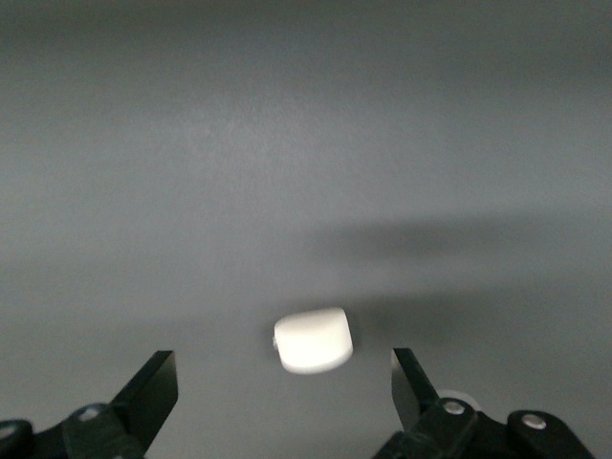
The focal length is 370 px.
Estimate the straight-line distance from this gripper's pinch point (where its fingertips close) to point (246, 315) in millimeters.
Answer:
174

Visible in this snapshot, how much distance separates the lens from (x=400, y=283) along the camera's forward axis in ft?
1.035

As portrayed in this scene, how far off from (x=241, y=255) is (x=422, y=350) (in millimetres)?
178

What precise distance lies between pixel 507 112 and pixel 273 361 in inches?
11.31

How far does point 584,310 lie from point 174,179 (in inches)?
14.29

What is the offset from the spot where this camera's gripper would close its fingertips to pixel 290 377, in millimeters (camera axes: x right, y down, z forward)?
(-7, 68, 172)

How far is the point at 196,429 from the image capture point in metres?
0.352

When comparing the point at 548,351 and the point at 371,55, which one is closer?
the point at 371,55

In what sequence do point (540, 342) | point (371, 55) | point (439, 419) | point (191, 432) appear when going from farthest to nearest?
point (191, 432), point (540, 342), point (371, 55), point (439, 419)

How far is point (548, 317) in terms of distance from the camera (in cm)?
30.9

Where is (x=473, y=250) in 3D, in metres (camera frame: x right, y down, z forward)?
(0.137, 0.014, 0.306)

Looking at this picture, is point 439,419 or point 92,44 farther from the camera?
point 92,44

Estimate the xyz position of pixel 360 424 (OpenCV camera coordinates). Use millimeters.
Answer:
(47, 174, 337)

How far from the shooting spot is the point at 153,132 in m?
0.315

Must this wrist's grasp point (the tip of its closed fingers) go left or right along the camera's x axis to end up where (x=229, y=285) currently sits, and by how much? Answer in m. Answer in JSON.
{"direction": "left", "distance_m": 0.061}

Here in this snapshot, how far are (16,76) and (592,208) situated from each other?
1.618 feet

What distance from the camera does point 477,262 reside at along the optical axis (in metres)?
0.307

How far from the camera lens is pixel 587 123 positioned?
28.5cm

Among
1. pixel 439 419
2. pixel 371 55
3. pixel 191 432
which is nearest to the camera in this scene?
pixel 439 419

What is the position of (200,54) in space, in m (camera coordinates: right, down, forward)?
(-0.089, -0.148, 0.302)

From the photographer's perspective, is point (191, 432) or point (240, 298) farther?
point (191, 432)

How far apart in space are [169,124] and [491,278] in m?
0.300

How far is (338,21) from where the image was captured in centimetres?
29.0

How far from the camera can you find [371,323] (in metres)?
0.323

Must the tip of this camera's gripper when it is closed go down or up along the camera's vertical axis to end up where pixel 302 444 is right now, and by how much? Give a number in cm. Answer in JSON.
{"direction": "down", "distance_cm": 13.5}

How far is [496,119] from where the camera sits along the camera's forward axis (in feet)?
0.953

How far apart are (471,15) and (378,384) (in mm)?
313
